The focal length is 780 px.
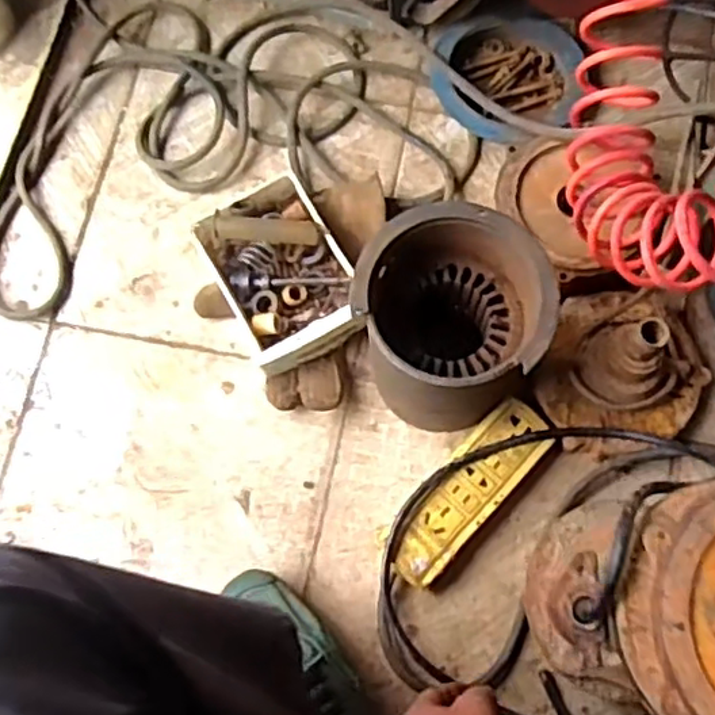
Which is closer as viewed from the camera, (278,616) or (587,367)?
(278,616)

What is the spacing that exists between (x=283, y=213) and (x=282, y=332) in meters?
0.127

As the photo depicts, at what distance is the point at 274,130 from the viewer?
2.794ft

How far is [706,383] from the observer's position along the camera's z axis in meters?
0.704

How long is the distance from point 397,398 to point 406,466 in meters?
0.066

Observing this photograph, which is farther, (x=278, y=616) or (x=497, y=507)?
(x=497, y=507)

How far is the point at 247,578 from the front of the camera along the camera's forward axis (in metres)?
0.658

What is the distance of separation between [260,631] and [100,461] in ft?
1.034

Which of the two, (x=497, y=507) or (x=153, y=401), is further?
(x=153, y=401)

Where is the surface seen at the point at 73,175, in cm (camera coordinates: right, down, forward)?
(-30.6, -19.7, 85.0)

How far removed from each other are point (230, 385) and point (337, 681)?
29.4cm

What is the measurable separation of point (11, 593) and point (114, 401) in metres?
0.530

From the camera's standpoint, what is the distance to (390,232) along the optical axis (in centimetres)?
59.2

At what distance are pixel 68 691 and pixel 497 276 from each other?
47.0cm

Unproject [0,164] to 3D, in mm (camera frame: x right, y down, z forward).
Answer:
(-384, -208, 850)

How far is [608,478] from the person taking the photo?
2.295 ft

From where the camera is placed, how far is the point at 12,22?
0.897 m

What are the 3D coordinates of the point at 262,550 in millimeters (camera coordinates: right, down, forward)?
(-88, 178, 720)

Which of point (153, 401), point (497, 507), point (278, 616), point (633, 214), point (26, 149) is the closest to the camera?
point (278, 616)

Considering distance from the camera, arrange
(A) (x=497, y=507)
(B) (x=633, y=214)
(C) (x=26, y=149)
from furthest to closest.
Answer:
(C) (x=26, y=149)
(A) (x=497, y=507)
(B) (x=633, y=214)

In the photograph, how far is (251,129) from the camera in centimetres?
84.2

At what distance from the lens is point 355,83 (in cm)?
85.4

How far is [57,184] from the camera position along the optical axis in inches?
33.41
